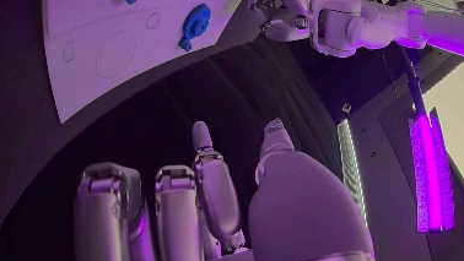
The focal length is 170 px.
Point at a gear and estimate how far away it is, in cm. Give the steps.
Pixel: (195, 21)
Endpoints: (188, 38), (205, 5)
Size in pixels = sqrt((205 - 188)^2 + (38 - 5)^2) = 37 px
Real size: about 5.6 cm
Distance = focal length * real size / size in pixels = 170 * 5.6 / 37 = 25.7 cm
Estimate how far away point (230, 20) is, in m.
0.387
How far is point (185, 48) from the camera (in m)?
0.277
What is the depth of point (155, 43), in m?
0.217
